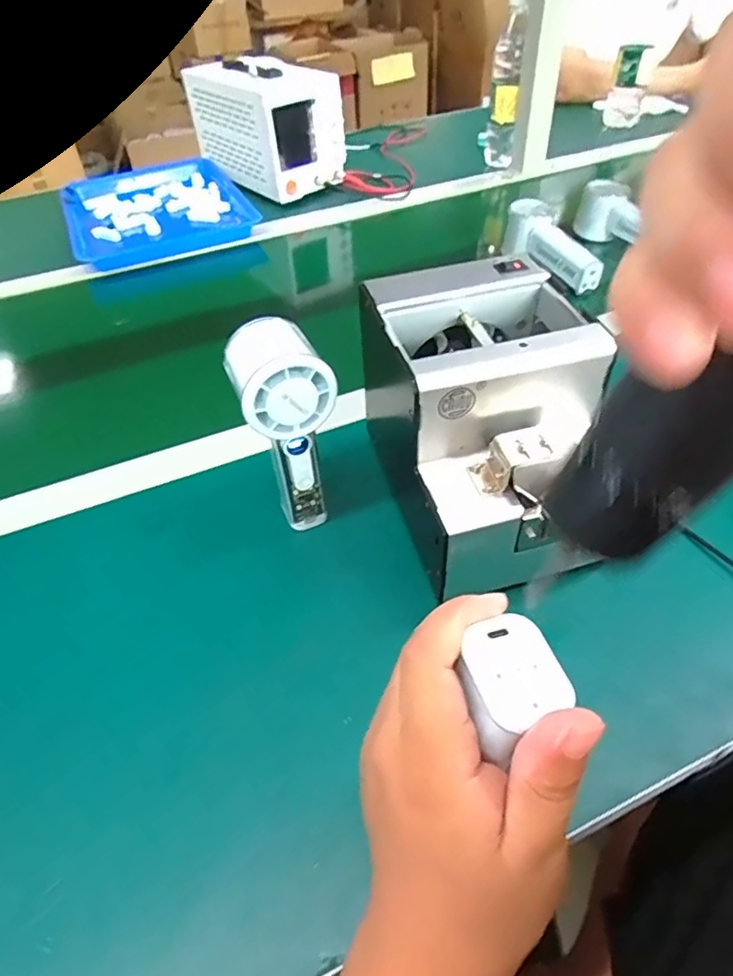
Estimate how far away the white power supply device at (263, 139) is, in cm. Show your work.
Opposite edges: (193, 128), (344, 128)
Real span ≈ 24.8 cm
Span in pixels = 344 - 193 = 151 px
Focal length ≈ 580 px
Distance from the camera = focal length · real span / span in pixels = 580 · 24.8 / 151 = 95.3 cm
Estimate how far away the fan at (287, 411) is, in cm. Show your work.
Opposite edges: (249, 321), (325, 521)
Real span ≈ 14.8 cm
Span in pixels = √((325 - 249)² + (521 - 321)²) = 214 px
Distance from the camera = focal length · real span / span in pixels = 580 · 14.8 / 214 = 40.1 cm
